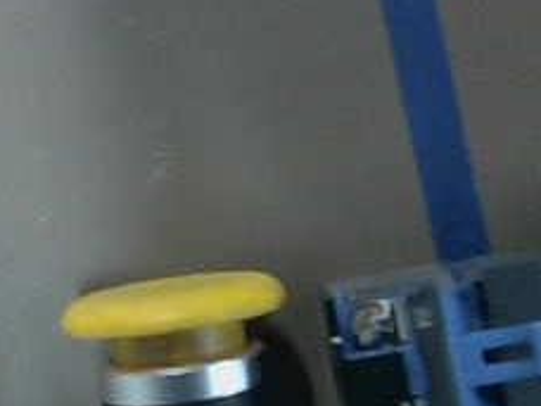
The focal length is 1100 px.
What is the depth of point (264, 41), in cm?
20.5
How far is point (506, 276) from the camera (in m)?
0.171
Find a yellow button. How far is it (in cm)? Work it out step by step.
Pixel: (153, 307)
Opposite edges: (61, 322), (284, 287)
Span in pixels = √((284 − 61)² + (322 − 287)²) = 226 px
Physical span ≈ 3.8 cm
Distance from the camera = focal length × physical span / span in pixels = 1100 × 3.8 / 226 = 18.5 cm
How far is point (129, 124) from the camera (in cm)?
20.6
